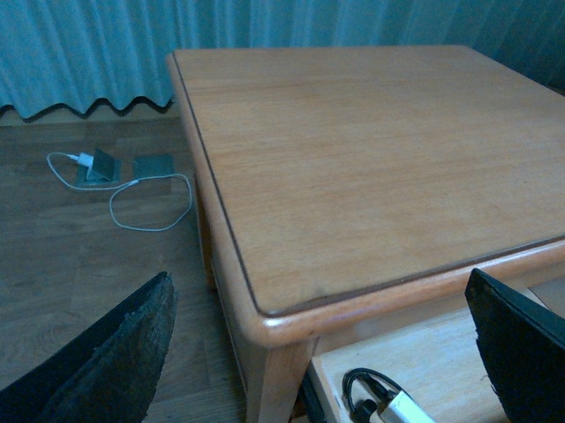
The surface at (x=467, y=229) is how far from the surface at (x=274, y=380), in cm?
18.6 cm
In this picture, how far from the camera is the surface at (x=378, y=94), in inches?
16.8 in
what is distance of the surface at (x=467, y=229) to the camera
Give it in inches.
10.2 in
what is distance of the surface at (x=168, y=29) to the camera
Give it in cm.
121.5 cm
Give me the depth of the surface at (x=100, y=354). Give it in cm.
6.8 cm
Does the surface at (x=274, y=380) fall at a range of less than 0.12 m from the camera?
no
